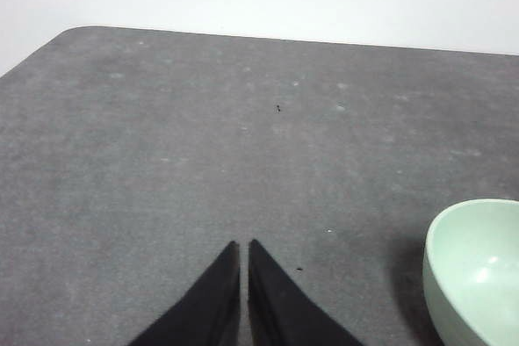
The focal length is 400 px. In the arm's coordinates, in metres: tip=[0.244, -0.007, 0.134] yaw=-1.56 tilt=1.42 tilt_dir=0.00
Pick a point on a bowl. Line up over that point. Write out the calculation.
Bowl: pixel (471, 259)
Where the gripper would land: below the picture
Error right in the picture ≈ 0.150 m
Error up in the picture ≈ 0.099 m
Picture right, in the arm's axes = (cos(yaw), sin(yaw)) = (cos(-1.56), sin(-1.56)) = (0.011, -1.000)
Picture up, in the arm's axes = (-sin(yaw), cos(yaw)) = (1.000, 0.011)
Move = error right * picture right + error up * picture up = 0.150 * (0.011, -1.000) + 0.099 * (1.000, 0.011) = (0.101, -0.149) m
Target = tip + move = (0.244, -0.007) + (0.101, -0.149) = (0.345, -0.156) m
Length of the move = sqrt(0.101^2 + (-0.149)^2) = 0.180 m
Lined up before the move (within 0.02 m)? 0.180 >= 0.02, so no
